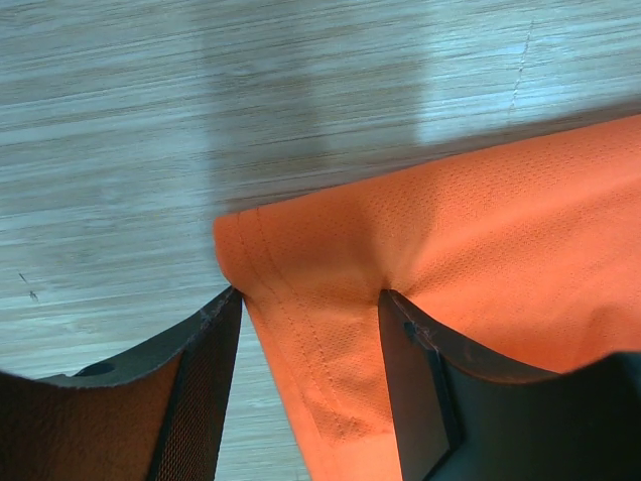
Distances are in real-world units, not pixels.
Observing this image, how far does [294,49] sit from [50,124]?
0.076 m

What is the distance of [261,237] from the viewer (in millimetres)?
130

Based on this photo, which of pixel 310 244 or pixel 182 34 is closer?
pixel 182 34

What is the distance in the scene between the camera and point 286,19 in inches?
4.12

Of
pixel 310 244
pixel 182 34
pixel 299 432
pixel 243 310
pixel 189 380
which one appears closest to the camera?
pixel 189 380

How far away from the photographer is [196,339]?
92mm

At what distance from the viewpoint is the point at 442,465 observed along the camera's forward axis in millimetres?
77

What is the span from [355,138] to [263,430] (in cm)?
15.3

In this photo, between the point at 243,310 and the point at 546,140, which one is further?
the point at 243,310

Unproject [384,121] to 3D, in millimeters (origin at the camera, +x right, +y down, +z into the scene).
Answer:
(19, -36, 119)

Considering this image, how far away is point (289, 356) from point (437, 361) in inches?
3.53

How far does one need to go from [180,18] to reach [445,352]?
4.18 inches

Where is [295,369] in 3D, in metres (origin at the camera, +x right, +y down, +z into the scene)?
(-0.010, 0.053, 0.163)

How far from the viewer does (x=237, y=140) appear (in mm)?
121

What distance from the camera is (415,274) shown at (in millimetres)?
141

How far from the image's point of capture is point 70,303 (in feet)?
0.504

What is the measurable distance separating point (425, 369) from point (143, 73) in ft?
0.353

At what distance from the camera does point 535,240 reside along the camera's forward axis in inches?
5.36

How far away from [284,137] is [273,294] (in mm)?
56

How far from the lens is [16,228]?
5.36 inches

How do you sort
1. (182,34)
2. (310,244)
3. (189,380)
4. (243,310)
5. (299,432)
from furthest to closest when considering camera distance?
(299,432) → (243,310) → (310,244) → (182,34) → (189,380)

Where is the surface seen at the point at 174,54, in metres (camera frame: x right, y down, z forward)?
(-0.040, -0.051, 0.109)
